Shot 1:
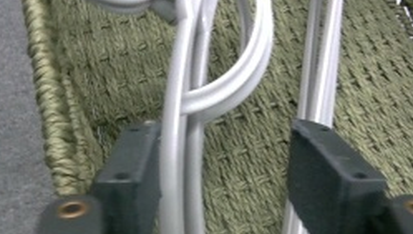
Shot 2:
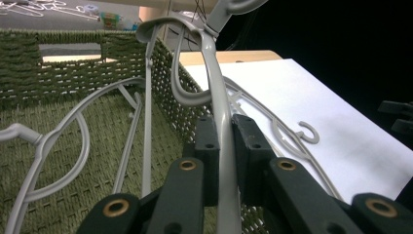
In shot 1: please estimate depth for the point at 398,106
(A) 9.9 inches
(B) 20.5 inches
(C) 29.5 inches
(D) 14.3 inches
A
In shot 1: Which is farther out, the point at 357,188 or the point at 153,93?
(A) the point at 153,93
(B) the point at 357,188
A
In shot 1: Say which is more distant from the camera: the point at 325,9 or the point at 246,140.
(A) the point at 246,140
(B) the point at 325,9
B
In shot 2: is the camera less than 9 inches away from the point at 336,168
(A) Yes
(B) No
B
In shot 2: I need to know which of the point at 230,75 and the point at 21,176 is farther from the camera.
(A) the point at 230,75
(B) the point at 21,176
A
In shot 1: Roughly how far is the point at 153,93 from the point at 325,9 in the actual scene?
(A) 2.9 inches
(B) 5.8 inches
B
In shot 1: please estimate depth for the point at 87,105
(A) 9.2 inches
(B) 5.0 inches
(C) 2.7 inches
A
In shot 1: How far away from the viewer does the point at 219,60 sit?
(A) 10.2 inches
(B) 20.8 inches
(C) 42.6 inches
A
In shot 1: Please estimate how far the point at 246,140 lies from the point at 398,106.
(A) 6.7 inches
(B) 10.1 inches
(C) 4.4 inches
C
